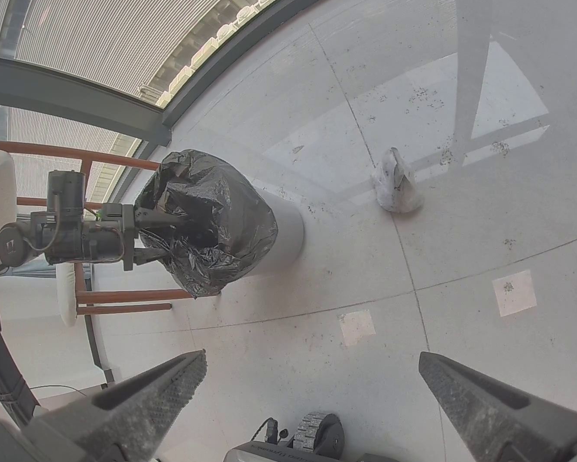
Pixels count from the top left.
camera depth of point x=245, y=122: 69.5 cm
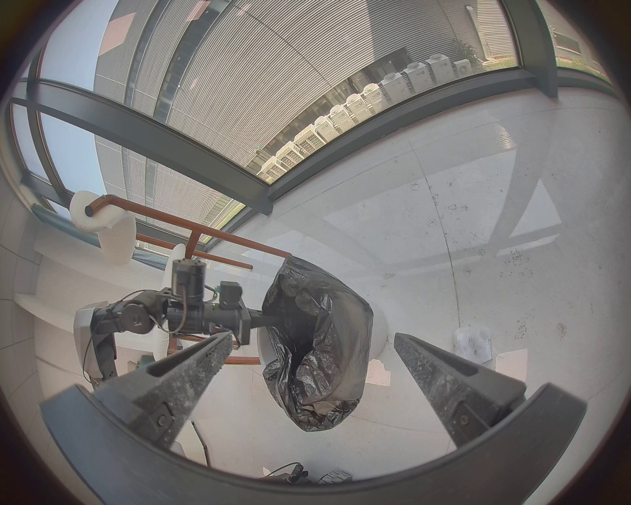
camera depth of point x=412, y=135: 49.0 cm
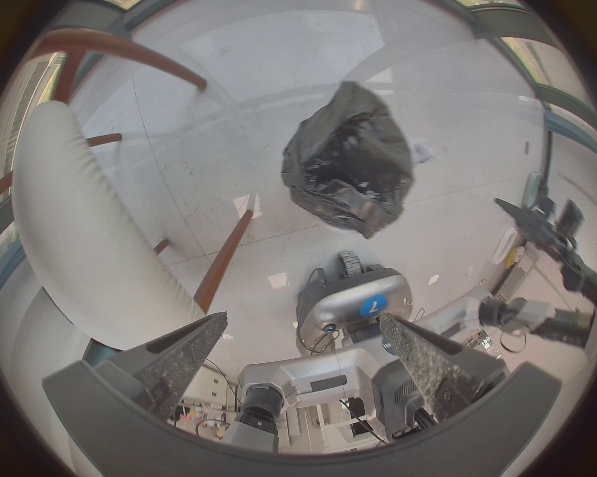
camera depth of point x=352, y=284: 49.4 cm
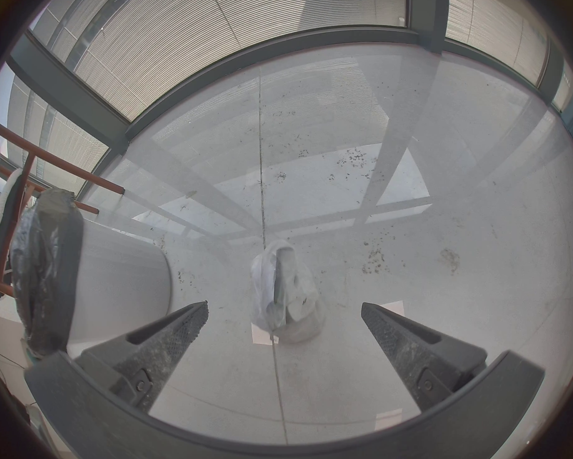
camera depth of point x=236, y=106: 37.8 cm
